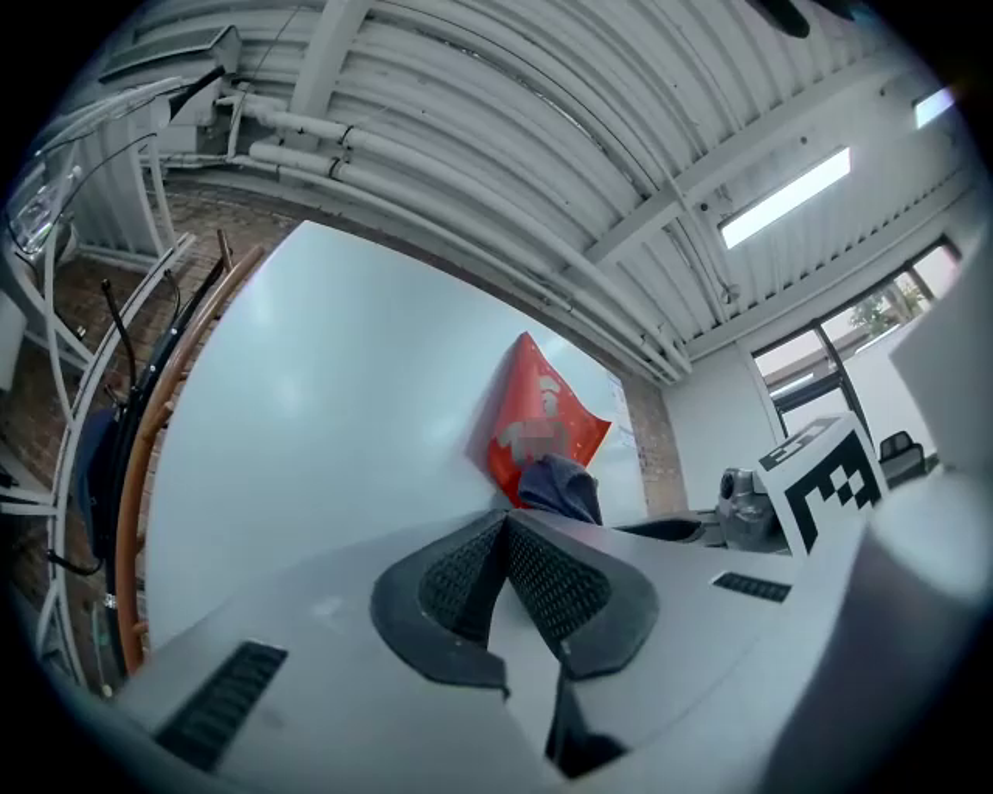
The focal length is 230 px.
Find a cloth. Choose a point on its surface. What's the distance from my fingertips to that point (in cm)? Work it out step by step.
Where the fingertips would meet: at (517, 502), depth ≈ 11.0 cm
Cloth: at (559, 484), depth ≈ 13.8 cm
Forward = object depth − fingertip depth = 13.8 − 11.0 = 2.8 cm
Right of the fingertips ≈ 2.8 cm
Down from the fingertips ≈ 0.2 cm
Straight-line distance = √(forward² + right² + down²) = √(2.8² + 2.8² + 0.2²) = 4.0 cm
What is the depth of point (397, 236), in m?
1.04
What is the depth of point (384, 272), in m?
0.18
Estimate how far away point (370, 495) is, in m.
0.12
